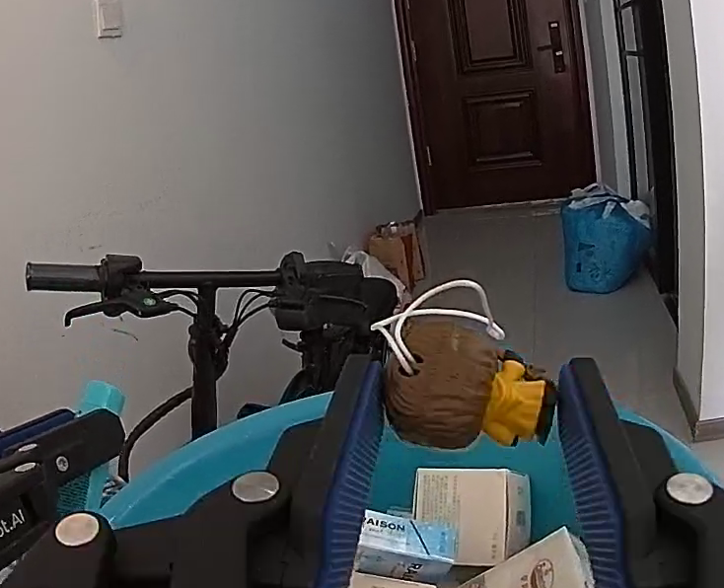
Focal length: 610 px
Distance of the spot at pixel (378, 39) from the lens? 3.368 m
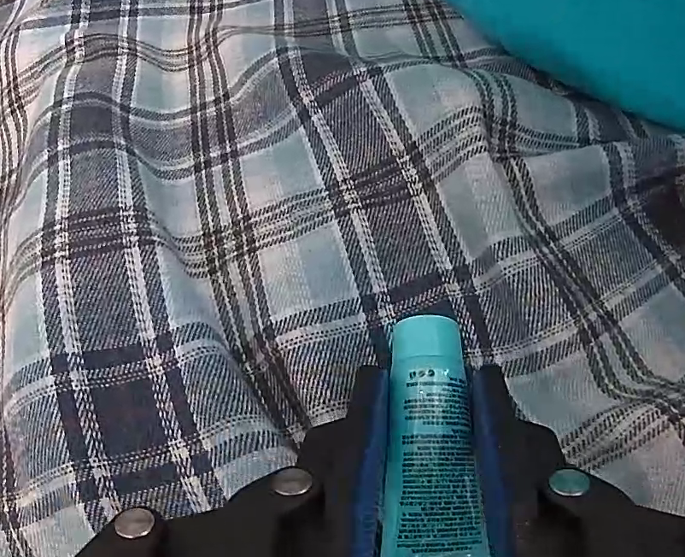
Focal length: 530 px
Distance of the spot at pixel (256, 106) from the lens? 0.183 m
